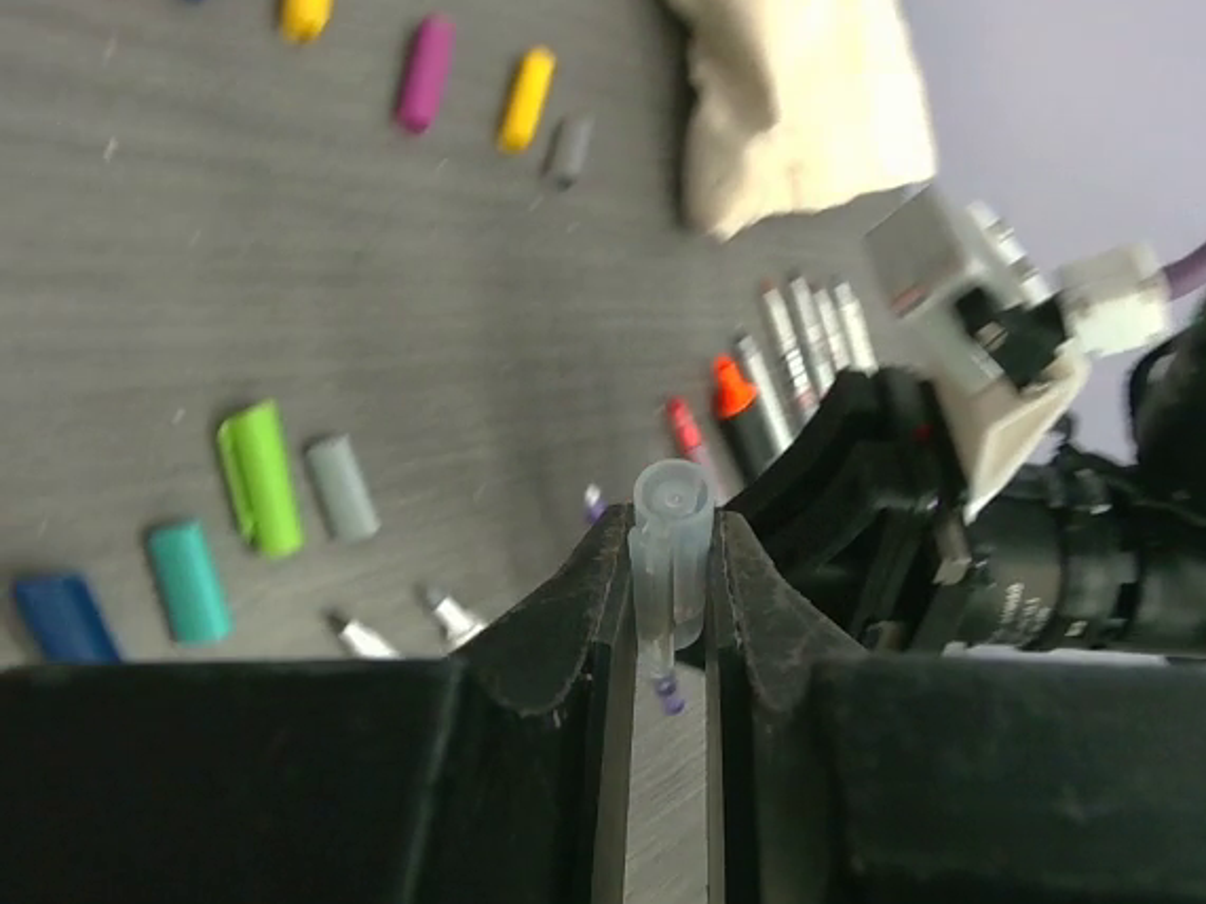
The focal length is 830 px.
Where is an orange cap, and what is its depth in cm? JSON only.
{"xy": [733, 396], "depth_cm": 41.4}
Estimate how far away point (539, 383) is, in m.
0.326
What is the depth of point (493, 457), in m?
0.303
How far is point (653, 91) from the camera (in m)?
0.408
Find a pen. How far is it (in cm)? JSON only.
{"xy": [776, 313], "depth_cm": 47.3}
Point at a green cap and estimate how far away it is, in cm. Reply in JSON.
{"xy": [250, 440], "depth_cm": 22.4}
